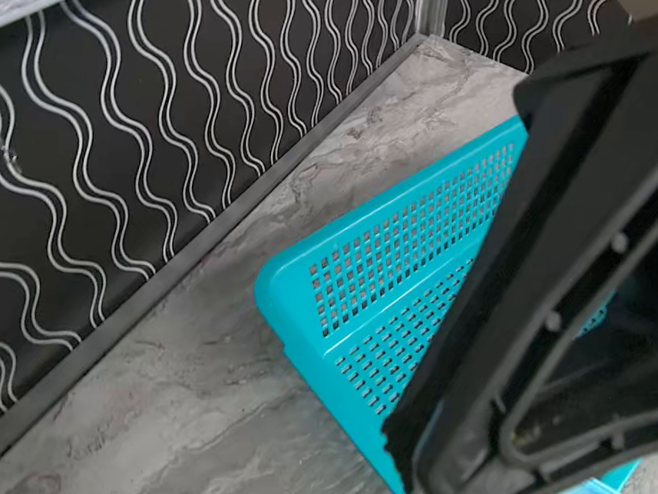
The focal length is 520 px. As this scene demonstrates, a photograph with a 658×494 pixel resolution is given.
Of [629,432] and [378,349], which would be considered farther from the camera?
[378,349]

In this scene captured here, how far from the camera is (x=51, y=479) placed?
1.344ft

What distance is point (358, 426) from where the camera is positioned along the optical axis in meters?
0.313

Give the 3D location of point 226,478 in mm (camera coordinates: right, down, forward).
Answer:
(-69, 157, 401)

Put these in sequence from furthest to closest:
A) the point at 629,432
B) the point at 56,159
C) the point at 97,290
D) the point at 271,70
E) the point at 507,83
1. the point at 507,83
2. the point at 271,70
3. the point at 97,290
4. the point at 56,159
5. the point at 629,432

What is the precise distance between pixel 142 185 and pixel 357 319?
0.705 feet

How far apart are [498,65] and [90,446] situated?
664mm

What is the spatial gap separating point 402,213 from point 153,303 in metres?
0.243

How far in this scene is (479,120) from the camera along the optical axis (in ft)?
2.178

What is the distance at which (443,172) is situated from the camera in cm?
44.6

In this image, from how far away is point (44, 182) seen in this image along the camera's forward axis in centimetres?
41.9

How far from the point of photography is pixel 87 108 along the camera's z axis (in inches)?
16.65

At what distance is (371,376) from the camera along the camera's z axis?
1.455 feet

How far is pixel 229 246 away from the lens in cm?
53.6

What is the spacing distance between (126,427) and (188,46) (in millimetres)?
291

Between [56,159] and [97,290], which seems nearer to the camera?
[56,159]

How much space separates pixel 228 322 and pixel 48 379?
0.460ft

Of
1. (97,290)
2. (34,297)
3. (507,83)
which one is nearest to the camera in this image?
(34,297)

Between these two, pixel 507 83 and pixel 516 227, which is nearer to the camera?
pixel 516 227

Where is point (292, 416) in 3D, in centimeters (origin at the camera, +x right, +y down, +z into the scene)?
(-2.4, 12.5, 42.7)

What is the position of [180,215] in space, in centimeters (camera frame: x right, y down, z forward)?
(-13.6, -2.9, 54.7)

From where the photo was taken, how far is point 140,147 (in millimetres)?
475
